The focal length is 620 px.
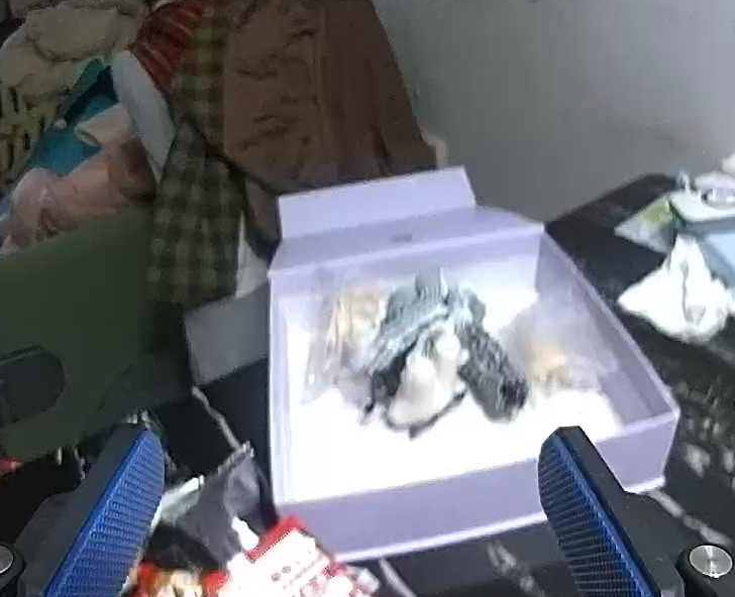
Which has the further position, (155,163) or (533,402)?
(155,163)

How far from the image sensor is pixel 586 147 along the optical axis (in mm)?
799

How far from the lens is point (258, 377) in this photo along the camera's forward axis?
47.1cm

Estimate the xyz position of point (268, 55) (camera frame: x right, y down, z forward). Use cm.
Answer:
(-14.8, -36.2, 87.3)

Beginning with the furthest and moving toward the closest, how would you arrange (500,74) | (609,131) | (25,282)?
1. (25,282)
2. (500,74)
3. (609,131)

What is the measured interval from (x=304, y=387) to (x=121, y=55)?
2.126 feet

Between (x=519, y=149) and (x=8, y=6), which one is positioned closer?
(x=519, y=149)

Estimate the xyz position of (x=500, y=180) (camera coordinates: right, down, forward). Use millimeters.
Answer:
(218, -192, 990)

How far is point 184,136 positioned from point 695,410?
746 mm

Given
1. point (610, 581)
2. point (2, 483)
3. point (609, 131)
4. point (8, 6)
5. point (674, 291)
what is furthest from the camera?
point (8, 6)

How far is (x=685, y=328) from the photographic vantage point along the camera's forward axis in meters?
0.438

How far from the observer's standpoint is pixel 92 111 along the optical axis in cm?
165.8

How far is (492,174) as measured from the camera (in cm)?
100.1

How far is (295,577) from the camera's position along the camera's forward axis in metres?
0.274

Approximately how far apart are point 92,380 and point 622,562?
1221 millimetres

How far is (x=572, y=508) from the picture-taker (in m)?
0.102

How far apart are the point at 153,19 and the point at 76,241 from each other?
16.72 inches

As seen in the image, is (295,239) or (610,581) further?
(295,239)

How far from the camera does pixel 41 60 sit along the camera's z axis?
1797mm

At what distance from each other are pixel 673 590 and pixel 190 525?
27.7 centimetres

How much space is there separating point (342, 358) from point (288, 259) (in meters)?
0.129

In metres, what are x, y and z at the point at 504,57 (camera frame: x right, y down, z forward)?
(0.204, -0.354, 0.857)

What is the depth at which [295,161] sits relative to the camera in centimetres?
92.1
